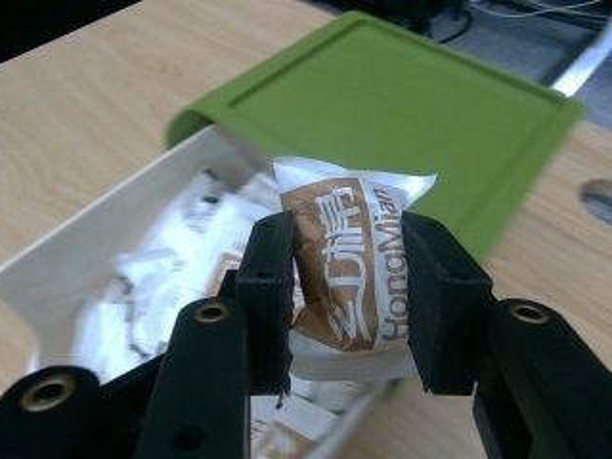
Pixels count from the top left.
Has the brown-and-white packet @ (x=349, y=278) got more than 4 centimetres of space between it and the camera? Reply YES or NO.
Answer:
YES
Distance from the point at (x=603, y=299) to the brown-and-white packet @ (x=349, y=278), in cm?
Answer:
About 26.4 centimetres
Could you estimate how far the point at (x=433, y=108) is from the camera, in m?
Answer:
About 0.196 metres
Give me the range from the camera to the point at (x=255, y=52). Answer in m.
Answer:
About 0.447 metres
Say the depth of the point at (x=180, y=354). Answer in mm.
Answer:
About 61 millimetres
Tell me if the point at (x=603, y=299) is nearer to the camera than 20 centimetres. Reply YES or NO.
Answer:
NO
